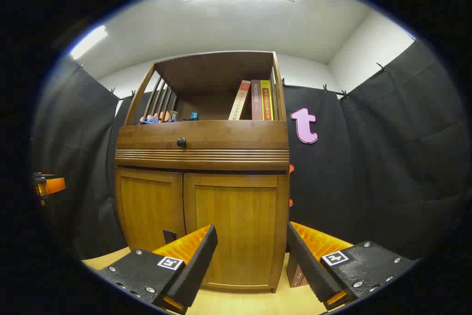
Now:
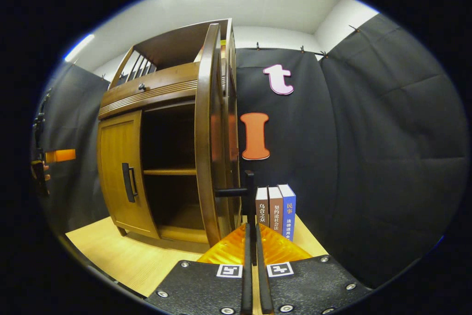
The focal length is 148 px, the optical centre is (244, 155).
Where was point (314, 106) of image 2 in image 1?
[335, 154]
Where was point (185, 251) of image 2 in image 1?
[219, 296]
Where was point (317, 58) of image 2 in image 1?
[338, 98]
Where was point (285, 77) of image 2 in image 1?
[311, 123]
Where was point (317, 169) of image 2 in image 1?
[333, 214]
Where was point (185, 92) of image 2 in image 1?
[245, 164]
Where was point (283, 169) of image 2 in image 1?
[303, 215]
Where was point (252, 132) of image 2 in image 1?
hidden
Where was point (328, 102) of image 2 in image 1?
[348, 150]
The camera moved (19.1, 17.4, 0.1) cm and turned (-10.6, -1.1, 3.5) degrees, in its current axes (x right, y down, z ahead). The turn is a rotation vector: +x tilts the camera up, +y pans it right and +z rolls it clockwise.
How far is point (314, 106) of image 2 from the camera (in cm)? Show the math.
Match in image 1: (335, 154)
Lens distortion: too large to triangulate
Depth ≈ 91.2 cm
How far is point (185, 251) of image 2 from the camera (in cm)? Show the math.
Match in image 1: (219, 296)
Lens distortion: too large to triangulate
Depth ≈ 46.8 cm
